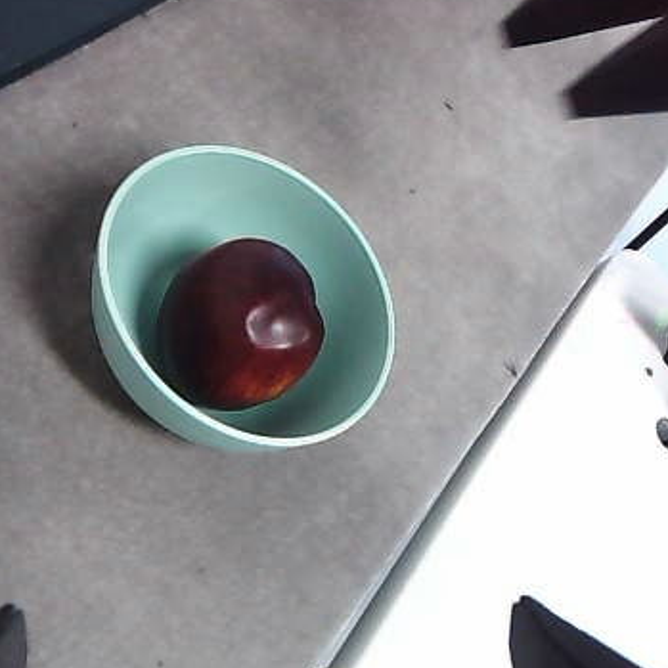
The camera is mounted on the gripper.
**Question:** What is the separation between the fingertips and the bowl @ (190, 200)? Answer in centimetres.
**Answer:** approx. 25 cm

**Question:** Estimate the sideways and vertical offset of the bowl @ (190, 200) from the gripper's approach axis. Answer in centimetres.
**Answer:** 3 cm to the left and 3 cm up

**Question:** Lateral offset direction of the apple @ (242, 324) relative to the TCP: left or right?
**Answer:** left

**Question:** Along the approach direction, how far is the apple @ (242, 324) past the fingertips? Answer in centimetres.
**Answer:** approx. 20 cm

